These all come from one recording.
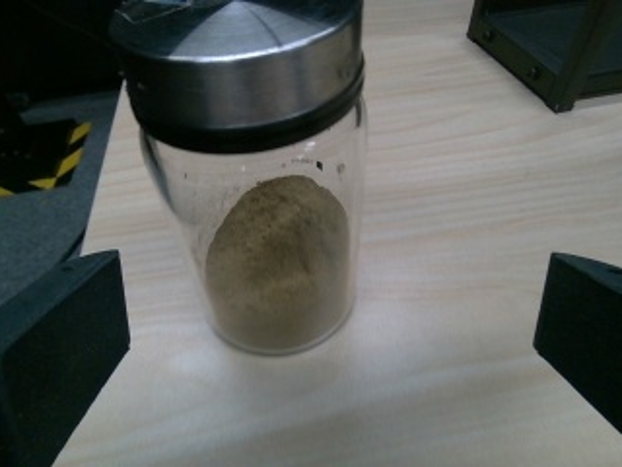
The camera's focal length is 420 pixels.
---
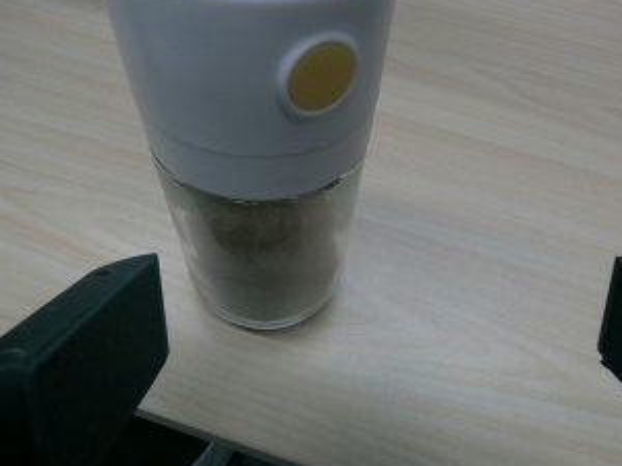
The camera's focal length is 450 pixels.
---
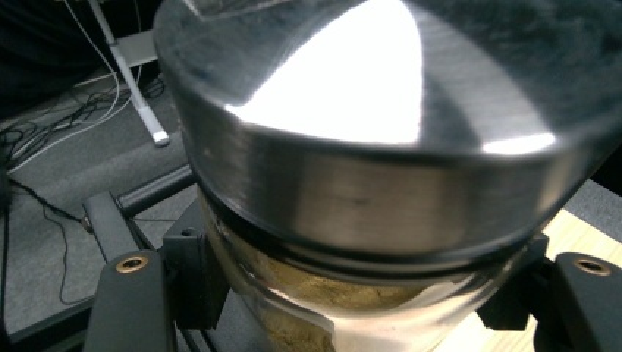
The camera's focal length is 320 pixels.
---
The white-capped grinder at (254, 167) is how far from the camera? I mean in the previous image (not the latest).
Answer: 0.088 m
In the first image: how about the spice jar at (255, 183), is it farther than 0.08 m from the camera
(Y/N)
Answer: Y
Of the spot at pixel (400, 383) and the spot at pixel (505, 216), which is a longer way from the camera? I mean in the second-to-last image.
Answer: The spot at pixel (505, 216)
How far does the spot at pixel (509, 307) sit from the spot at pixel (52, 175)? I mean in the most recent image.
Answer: 1.810 m
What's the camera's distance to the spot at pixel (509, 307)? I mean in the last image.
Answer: 0.078 m
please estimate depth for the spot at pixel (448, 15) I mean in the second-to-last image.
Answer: 0.307 m
